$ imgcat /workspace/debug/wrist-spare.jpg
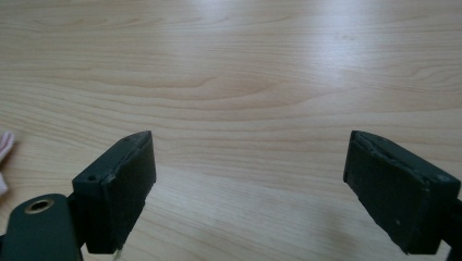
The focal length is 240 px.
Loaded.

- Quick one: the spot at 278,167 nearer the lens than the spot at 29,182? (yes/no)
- yes
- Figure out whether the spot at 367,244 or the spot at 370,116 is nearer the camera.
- the spot at 367,244
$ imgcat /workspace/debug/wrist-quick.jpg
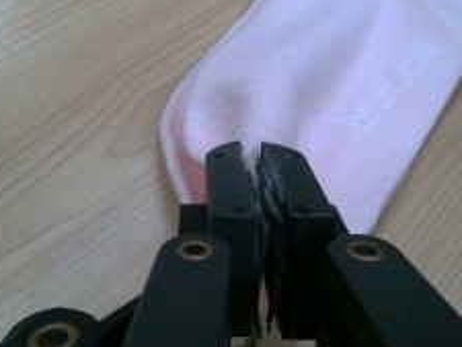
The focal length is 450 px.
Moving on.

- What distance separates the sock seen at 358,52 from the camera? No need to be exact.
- 6 inches
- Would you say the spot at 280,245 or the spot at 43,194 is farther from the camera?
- the spot at 43,194
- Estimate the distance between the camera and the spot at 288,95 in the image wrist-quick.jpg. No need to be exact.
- 5 inches
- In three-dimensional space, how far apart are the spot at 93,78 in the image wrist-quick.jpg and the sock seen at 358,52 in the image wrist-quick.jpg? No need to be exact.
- 4 inches
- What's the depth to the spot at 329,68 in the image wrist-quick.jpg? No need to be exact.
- 6 inches
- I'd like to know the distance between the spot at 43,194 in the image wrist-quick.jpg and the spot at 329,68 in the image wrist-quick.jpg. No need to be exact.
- 4 inches
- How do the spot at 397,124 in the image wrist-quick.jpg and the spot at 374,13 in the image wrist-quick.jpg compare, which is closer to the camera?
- the spot at 397,124 in the image wrist-quick.jpg
